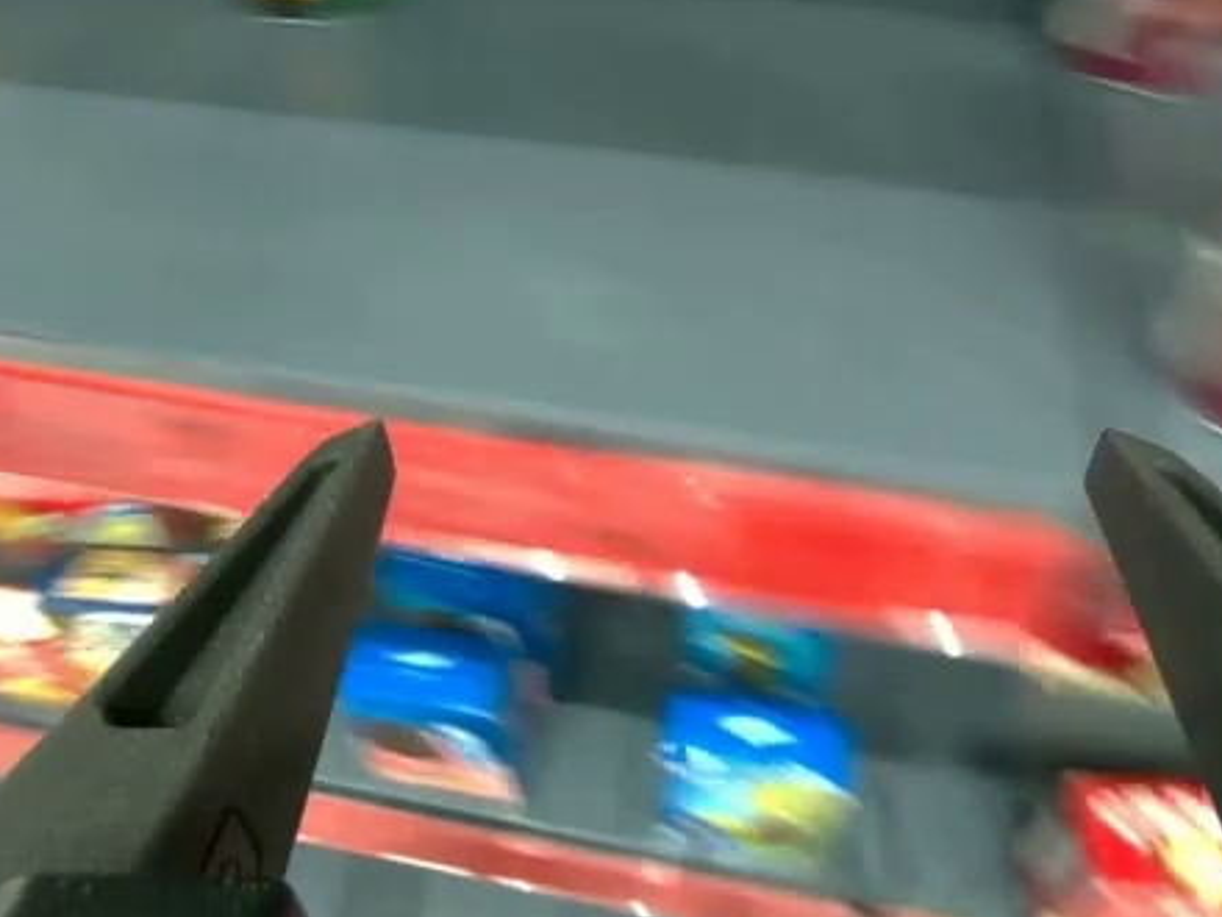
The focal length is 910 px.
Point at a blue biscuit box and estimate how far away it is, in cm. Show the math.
Position in the image: (756, 751)
Edges: (664, 770), (852, 787)
Size in the image = √((852 - 664)² + (787 - 770)²) = 189 px
True size ≈ 9.3 cm
Distance from the camera = focal length × true size / size in the image = 910 × 9.3 / 189 = 44.8 cm
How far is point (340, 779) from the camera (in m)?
0.564
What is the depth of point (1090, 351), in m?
0.317
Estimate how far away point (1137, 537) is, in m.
0.113
